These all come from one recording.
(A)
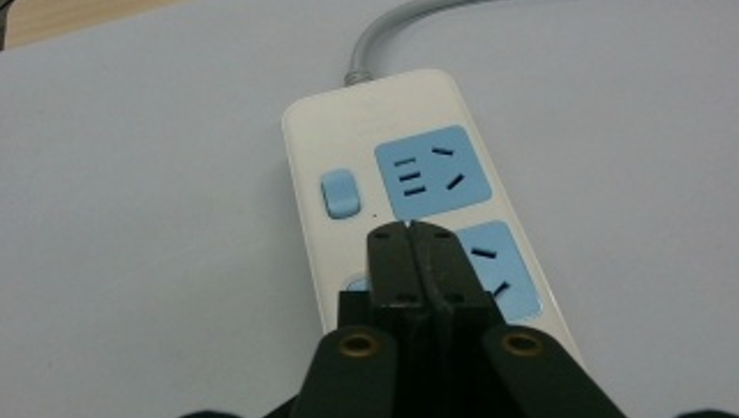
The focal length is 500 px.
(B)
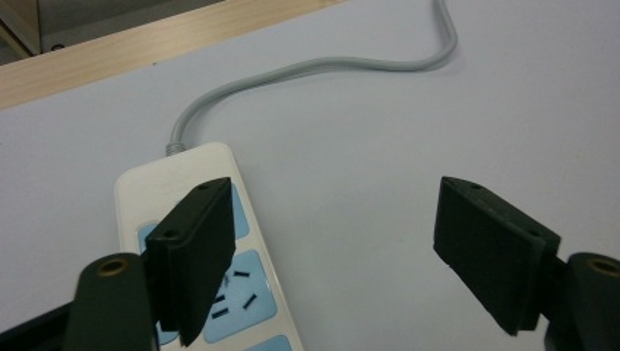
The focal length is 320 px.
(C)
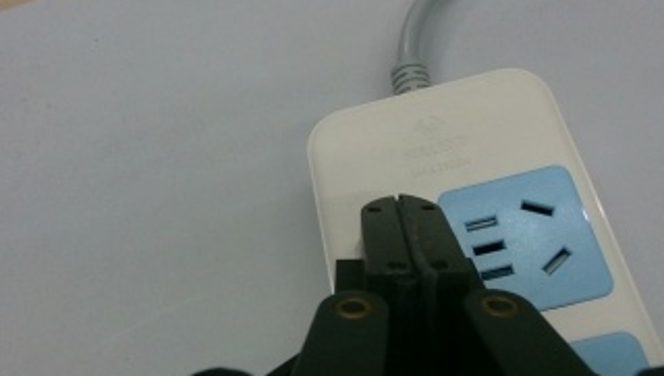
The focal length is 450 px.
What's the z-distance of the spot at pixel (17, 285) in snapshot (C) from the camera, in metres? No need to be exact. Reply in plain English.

Seen from the camera, the spot at pixel (17, 285) in snapshot (C) lies at a depth of 0.17m.

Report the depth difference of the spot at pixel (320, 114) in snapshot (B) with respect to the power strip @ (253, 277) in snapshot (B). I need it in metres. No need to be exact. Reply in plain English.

Depth-wise, the spot at pixel (320, 114) in snapshot (B) exceeds the power strip @ (253, 277) in snapshot (B) by 0.09m.

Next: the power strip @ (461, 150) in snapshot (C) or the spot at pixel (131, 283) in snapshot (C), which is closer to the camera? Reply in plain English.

Comparing the power strip @ (461, 150) in snapshot (C) with the spot at pixel (131, 283) in snapshot (C), the nearer to the camera is the power strip @ (461, 150) in snapshot (C).

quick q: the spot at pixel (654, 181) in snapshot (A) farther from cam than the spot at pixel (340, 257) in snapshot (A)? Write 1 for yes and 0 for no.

1

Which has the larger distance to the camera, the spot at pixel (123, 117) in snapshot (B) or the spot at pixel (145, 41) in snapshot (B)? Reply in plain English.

Of the spot at pixel (123, 117) in snapshot (B) and the spot at pixel (145, 41) in snapshot (B), the more remote from the camera is the spot at pixel (145, 41) in snapshot (B).

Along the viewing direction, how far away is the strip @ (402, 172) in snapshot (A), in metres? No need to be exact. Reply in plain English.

The strip @ (402, 172) in snapshot (A) is at a depth of 0.18m.

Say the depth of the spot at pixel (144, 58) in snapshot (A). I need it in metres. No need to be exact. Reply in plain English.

The distance from the camera to the spot at pixel (144, 58) in snapshot (A) is 0.27m.

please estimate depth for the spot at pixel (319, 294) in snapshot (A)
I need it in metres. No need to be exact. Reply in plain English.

The estimated depth of the spot at pixel (319, 294) in snapshot (A) from the camera is 0.16m.

